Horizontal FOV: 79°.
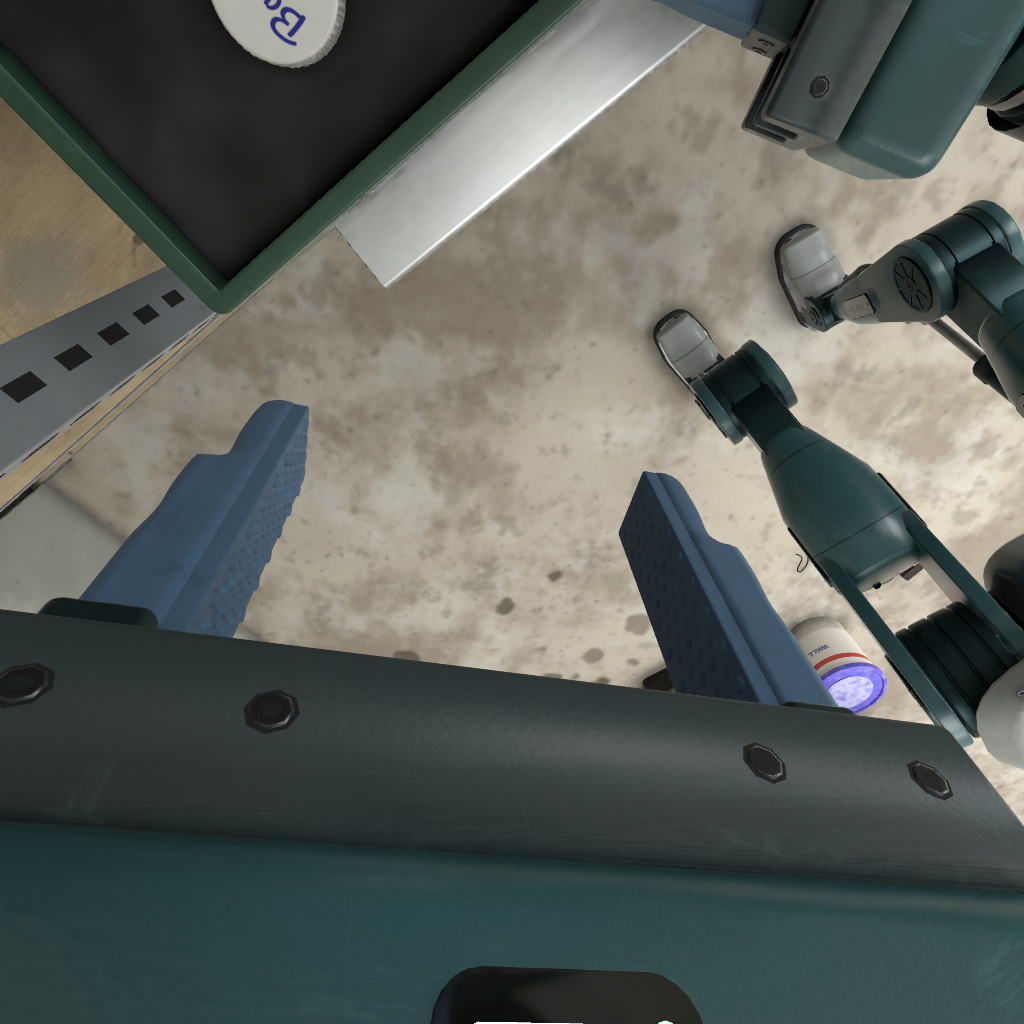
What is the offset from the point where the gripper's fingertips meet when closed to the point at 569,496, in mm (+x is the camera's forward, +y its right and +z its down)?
(1280, 143, -27)

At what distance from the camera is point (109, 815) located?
0.152 ft

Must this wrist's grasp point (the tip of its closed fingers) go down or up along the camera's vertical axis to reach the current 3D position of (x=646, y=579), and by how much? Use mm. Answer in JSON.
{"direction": "down", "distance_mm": 25}

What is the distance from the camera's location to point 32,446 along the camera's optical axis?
0.809 ft

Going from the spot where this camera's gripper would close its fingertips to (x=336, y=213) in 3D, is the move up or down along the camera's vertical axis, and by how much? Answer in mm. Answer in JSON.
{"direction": "up", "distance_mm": 98}

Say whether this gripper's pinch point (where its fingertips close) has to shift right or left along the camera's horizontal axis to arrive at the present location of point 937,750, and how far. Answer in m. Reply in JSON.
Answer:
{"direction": "right", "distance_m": 0.060}

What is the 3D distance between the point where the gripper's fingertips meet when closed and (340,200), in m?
0.133

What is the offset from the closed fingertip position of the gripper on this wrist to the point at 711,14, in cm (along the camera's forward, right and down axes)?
(1.6, 6.3, -12.7)

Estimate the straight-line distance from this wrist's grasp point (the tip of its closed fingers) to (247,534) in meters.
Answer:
0.063

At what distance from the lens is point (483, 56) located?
0.200 meters

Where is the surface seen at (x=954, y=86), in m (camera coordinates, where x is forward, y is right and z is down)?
(0.151, 0.109, -0.105)

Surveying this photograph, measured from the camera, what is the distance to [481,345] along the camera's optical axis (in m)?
1.230

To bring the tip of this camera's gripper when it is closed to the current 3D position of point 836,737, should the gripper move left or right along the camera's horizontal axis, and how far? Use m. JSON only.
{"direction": "right", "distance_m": 0.047}

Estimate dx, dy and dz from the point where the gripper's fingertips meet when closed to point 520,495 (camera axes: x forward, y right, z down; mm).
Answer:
(1271, 29, -29)

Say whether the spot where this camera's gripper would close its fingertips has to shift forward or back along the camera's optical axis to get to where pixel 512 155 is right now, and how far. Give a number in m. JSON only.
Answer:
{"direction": "forward", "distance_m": 0.099}

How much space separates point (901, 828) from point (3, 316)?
32.11 inches

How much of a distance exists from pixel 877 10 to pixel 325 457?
1.296 meters

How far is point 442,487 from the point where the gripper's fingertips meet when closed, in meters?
1.259

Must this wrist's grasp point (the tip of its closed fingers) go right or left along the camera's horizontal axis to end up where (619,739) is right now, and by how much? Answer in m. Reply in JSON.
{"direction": "right", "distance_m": 0.020}

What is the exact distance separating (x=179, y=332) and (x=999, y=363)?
79.1cm
